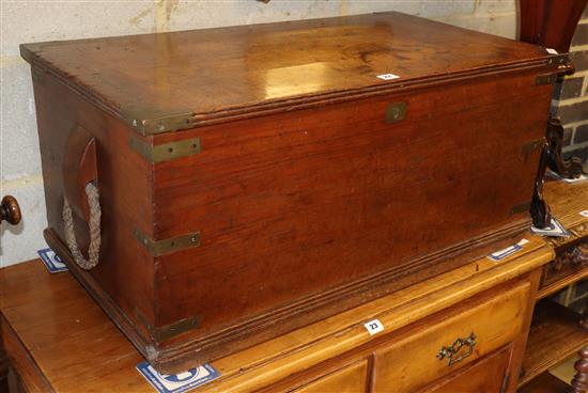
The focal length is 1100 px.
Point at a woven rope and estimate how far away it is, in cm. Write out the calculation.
Position in the image: (92, 230)
Edge pixels: (83, 268), (89, 183)
Span in pixels = √((89 - 83)² + (268 - 183)²) = 85 px
Physical span ≈ 14.8 cm
Distance = focal length · physical span / span in pixels = 1100 · 14.8 / 85 = 191.5 cm
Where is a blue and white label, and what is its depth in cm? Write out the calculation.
Position in the image: (507, 251)
Edge pixels: (489, 258), (528, 240)
Span in pixels = √((528 - 489)² + (258 - 240)²) = 43 px
Physical span ≈ 9.2 cm
Distance = focal length · physical span / span in pixels = 1100 · 9.2 / 43 = 235.3 cm
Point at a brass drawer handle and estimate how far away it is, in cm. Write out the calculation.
Position in the image: (458, 349)
Edge pixels: (438, 359), (475, 340)
Span in pixels = √((475 - 438)² + (359 - 340)²) = 42 px
Physical span ≈ 8.4 cm
Distance = focal length · physical span / span in pixels = 1100 · 8.4 / 42 = 220.0 cm
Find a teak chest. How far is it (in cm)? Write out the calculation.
Position in the image: (282, 167)
Edge pixels: (47, 205), (543, 128)
Span in pixels = √((543 - 47)² + (205 - 128)²) = 502 px
Physical span ≈ 88.9 cm
Distance = focal length · physical span / span in pixels = 1100 · 88.9 / 502 = 194.8 cm
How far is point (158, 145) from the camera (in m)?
1.707
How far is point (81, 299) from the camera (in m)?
2.056
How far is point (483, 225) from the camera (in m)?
2.282
